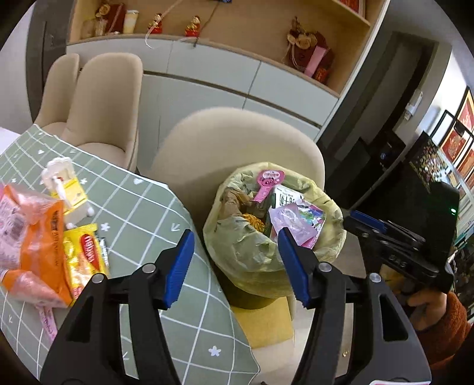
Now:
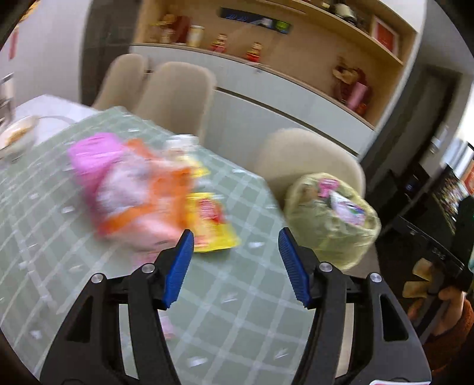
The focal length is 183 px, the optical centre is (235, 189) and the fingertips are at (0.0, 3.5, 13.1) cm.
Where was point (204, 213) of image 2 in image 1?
[86, 256]
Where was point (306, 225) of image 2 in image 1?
[228, 252]
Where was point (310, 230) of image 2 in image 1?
[233, 260]
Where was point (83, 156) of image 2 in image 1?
out of view
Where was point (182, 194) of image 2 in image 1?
[56, 239]
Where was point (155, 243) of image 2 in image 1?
[39, 302]
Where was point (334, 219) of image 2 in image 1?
[265, 246]
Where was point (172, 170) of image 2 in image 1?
[44, 211]
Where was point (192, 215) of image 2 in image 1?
[68, 263]
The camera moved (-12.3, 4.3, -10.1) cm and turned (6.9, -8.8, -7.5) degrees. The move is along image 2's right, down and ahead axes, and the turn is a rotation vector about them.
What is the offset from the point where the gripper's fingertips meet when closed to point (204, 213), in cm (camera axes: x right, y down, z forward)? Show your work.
Same point in image 1: (86, 256)
Lens distortion: too large to triangulate
Depth by eye ~ 28.1 cm
Right of the camera ~ -4.8 cm
Down from the camera ~ 3.9 cm
From the fingertips = (right, down, depth) - fingertips = (-4.8, 3.9, 28.1) - (0.0, 3.5, 13.1) = (-4.8, 0.4, 15.0) cm
Is that point where the fingertips would close? no
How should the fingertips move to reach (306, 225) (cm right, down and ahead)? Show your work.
Same point in image 1: (228, 252)
Lens distortion: too large to triangulate
Depth by eye ~ 32.9 cm
Right of the camera ~ 13.8 cm
Down from the camera ~ 7.0 cm
From the fingertips = (right, down, depth) - fingertips = (13.8, 7.0, 32.9) - (0.0, 3.5, 13.1) = (13.8, 3.5, 19.8) cm
Is that point where the fingertips would close? no
